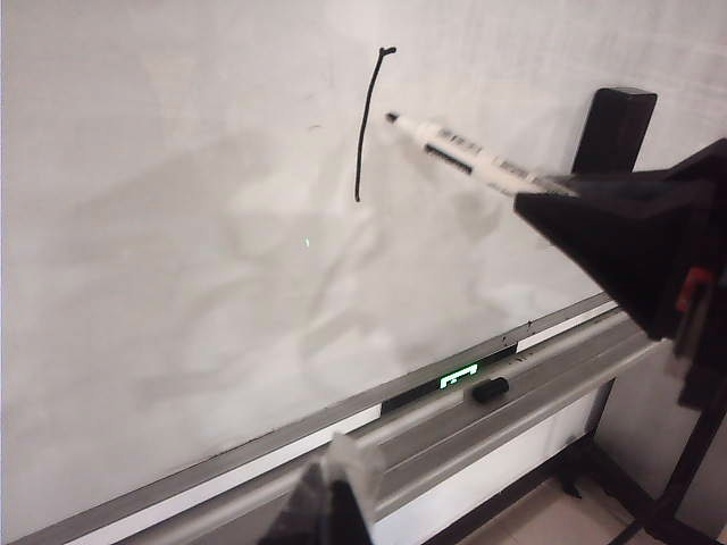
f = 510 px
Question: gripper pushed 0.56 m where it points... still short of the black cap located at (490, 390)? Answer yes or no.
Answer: No

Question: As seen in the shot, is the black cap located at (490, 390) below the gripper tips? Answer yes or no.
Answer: No

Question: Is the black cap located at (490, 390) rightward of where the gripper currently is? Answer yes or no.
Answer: Yes

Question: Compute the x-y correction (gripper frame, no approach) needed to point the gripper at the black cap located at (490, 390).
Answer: Right 0.112 m / down 0.238 m

